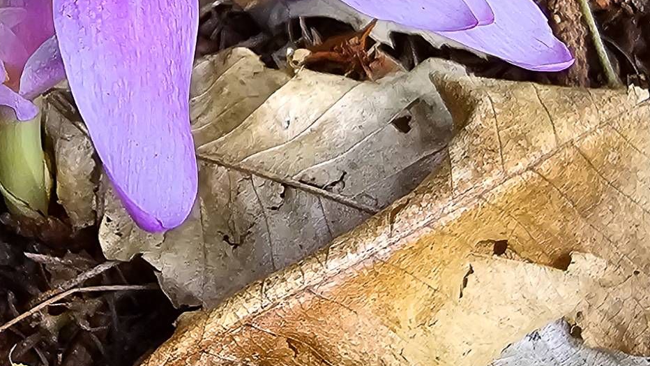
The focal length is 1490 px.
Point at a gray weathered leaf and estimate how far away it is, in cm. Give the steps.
Location: (282, 170)
Edge pixels: (109, 256), (432, 86)
Apparent size = sqrt((432 - 109)^2 + (256 - 86)^2) = 365 px
Real size: about 6.8 cm
Depth = focal length * real size / apparent size = 1490 * 6.8 / 365 = 27.8 cm
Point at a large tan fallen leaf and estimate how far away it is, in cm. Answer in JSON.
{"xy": [523, 245], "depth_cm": 26.5}
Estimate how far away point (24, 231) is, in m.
0.279
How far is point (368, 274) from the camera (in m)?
0.256
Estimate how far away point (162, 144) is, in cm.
20.7
